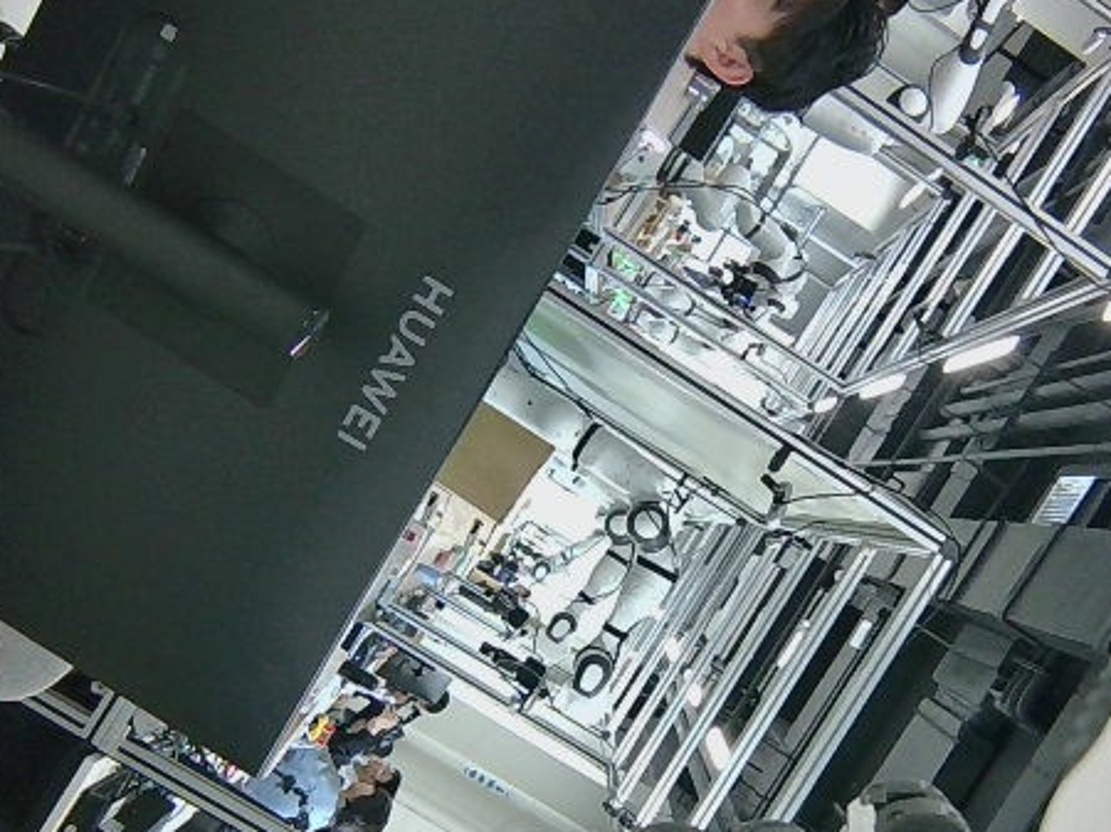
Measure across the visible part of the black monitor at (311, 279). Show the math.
Actual size ≈ 31.9 cm
Edge pixels: (0, 100), (488, 381)
Size in pixels = sqrt((488 - 0)^2 + (381 - 100)^2) = 563 px
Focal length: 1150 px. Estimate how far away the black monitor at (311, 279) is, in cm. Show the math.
Distance = focal length * actual size / size in pixels = 1150 * 31.9 / 563 = 65.2 cm
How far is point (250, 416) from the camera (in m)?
0.657
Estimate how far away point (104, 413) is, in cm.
66.3
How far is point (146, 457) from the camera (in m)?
0.666
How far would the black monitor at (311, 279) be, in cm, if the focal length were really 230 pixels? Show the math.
Distance = focal length * actual size / size in pixels = 230 * 31.9 / 563 = 13.0 cm
